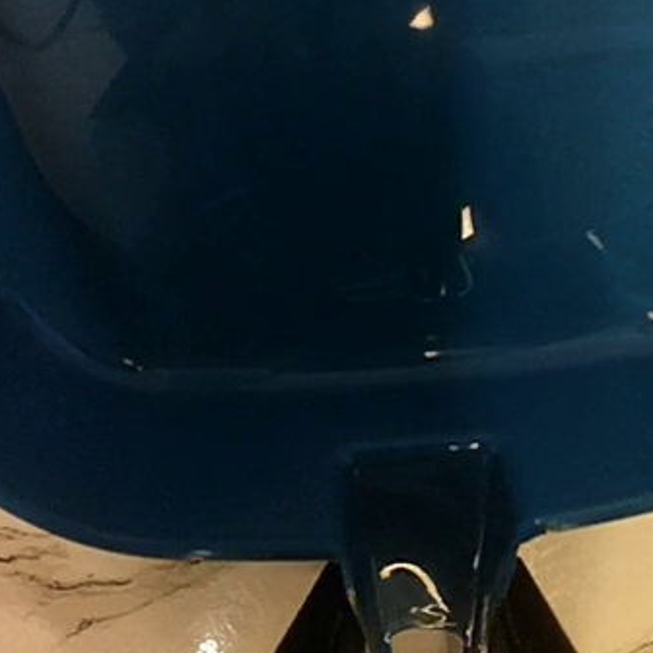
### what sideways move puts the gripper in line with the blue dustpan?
0.4 cm to the left, approximately.

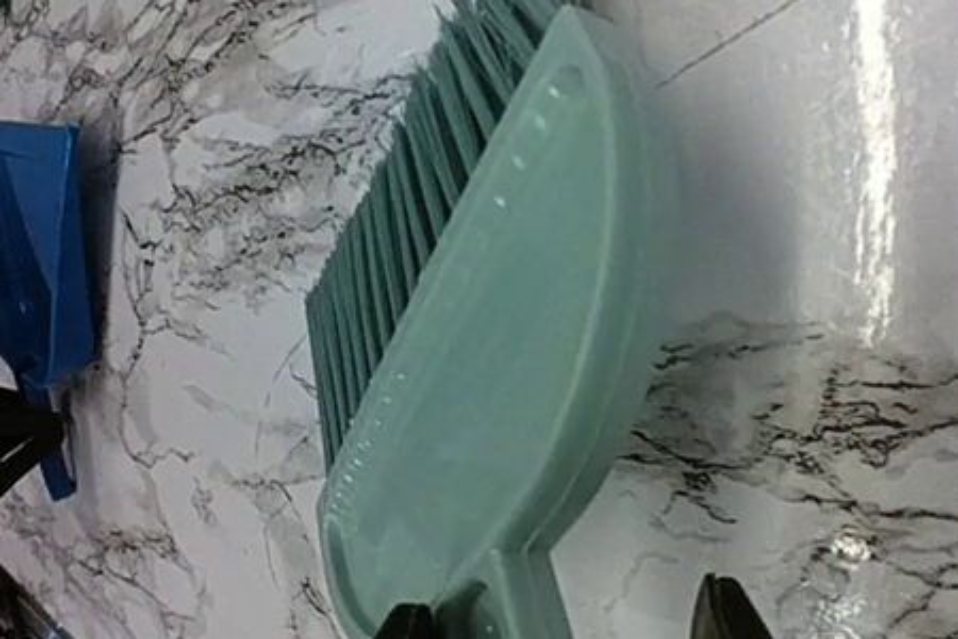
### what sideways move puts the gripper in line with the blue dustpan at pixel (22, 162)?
22.9 cm to the left, approximately.

